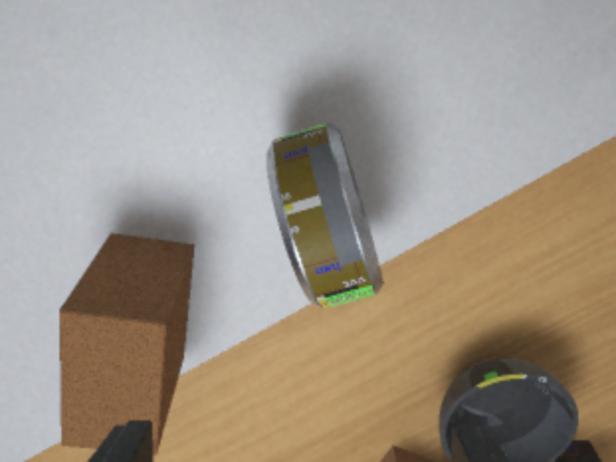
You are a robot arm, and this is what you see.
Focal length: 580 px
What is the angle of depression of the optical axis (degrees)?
64 deg.

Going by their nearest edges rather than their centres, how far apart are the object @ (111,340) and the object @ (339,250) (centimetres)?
6.3 cm.

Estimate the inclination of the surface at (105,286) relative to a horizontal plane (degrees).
90 deg.

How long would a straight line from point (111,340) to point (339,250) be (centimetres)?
11.3 cm.

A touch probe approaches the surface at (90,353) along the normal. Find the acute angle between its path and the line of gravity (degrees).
0 deg.

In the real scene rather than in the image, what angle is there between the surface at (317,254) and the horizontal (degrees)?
4 deg.

